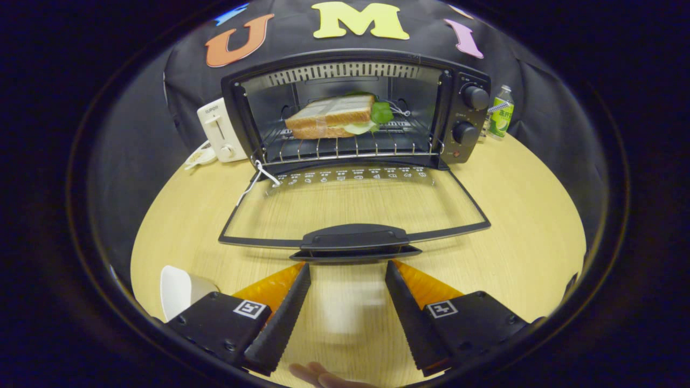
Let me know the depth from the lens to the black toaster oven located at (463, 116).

16.4 centimeters

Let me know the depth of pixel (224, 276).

14.1 centimeters

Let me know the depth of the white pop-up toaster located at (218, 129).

22.8 centimeters

